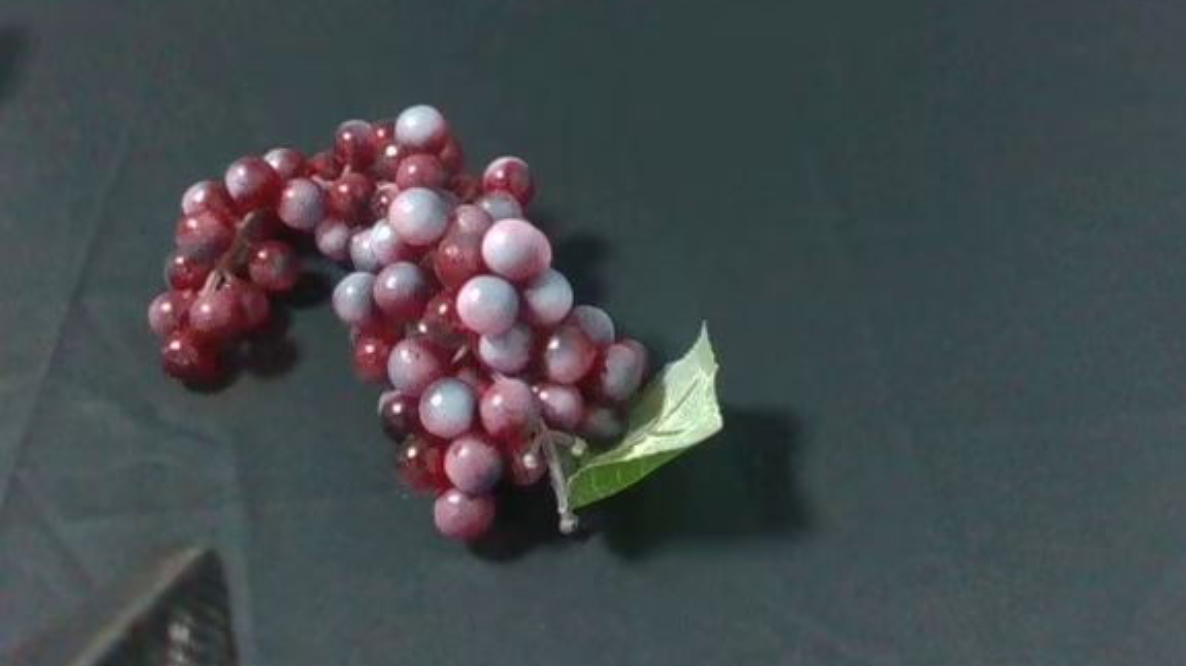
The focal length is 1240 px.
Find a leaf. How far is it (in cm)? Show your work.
Location: (675, 413)
Edges: (592, 502), (717, 372)
Apparent size = sqrt((717 - 592)^2 + (502 - 372)^2) = 180 px
Real size ≈ 5.6 cm
Distance = focal length * real size / apparent size = 1240 * 5.6 / 180 = 38.6 cm
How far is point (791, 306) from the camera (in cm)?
46.4
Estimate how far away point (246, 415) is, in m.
0.440
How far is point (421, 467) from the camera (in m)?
0.390
